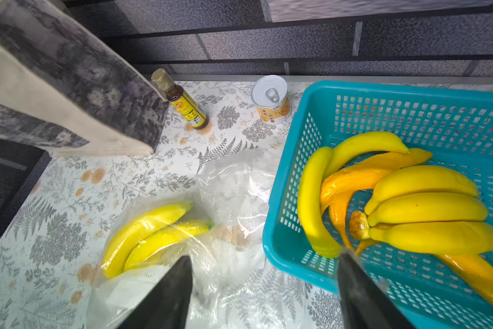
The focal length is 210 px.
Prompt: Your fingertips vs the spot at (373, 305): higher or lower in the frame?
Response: higher

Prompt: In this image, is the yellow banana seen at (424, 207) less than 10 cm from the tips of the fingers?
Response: nope

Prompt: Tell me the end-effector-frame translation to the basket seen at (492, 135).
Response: 32.4 cm right, 3.6 cm down, 21.5 cm forward

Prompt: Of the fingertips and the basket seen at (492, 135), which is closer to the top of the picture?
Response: the basket seen at (492, 135)

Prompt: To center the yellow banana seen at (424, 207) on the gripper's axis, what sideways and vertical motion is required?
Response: 18.9 cm right, 8.4 cm down

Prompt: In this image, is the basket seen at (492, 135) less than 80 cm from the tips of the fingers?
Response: yep

